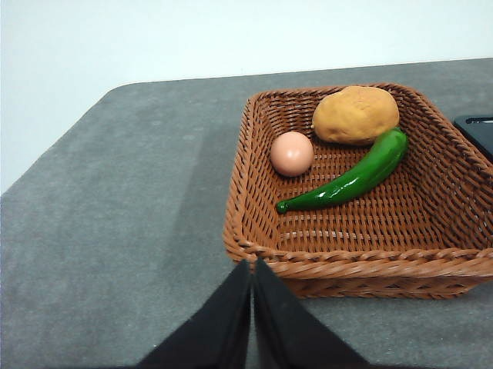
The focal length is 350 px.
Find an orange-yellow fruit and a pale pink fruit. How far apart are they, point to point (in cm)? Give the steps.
Orange-yellow fruit: pixel (356, 114), depth ≈ 36.3 cm
Pale pink fruit: pixel (293, 153), depth ≈ 33.7 cm
Offset across the image ≈ 8.0 cm
Depth offset = 36.3 - 33.7 = 2.6 cm
Straight-line distance = sqrt(offset across the image^2 + depth offset^2) = sqrt(8.0^2 + 2.6^2) = 8.4 cm
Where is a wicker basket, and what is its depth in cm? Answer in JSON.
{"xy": [254, 184], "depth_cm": 28.6}
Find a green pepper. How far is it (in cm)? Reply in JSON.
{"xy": [351, 181], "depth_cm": 31.0}
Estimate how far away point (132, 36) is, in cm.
66.1
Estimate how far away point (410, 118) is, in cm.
37.4
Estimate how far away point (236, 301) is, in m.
0.091
